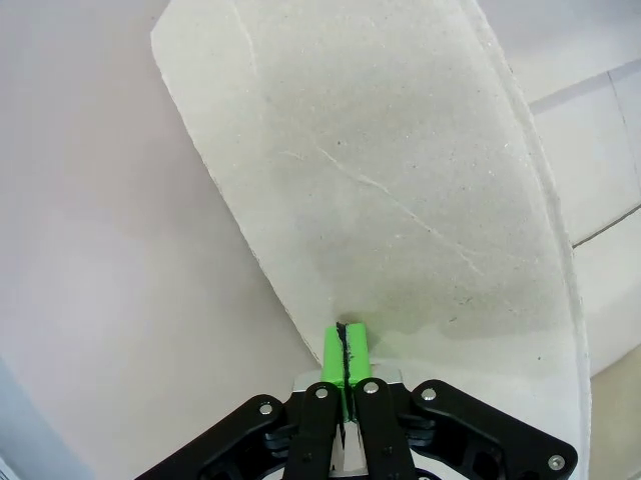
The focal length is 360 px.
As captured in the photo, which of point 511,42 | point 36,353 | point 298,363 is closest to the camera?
point 511,42

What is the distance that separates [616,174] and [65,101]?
0.376 metres

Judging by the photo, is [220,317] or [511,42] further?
[220,317]

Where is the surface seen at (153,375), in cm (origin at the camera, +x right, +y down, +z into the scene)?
(-12.9, 10.2, 25.0)

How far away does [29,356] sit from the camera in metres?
0.267

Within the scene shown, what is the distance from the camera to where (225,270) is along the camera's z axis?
0.218 metres

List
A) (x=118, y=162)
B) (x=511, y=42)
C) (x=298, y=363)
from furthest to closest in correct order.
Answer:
1. (x=298, y=363)
2. (x=118, y=162)
3. (x=511, y=42)

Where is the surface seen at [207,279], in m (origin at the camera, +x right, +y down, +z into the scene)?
(-0.070, 0.022, 0.221)

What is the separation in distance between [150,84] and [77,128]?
0.215ft

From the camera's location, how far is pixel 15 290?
24.5 cm

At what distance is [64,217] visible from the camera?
0.219 metres

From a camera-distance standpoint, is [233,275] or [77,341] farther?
[77,341]

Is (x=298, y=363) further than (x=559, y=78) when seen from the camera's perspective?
Yes

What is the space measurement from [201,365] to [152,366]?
0.044 m

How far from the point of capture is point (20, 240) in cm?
22.9

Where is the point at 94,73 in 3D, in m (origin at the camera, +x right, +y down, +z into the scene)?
(-0.147, -0.113, 0.188)

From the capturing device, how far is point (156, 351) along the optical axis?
0.242m

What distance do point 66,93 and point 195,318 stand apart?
184 mm

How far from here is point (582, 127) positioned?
0.172 meters

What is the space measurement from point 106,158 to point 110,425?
0.250 m

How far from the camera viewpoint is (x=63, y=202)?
0.215m

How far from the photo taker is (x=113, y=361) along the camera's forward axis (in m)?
0.251

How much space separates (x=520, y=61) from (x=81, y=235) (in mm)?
307
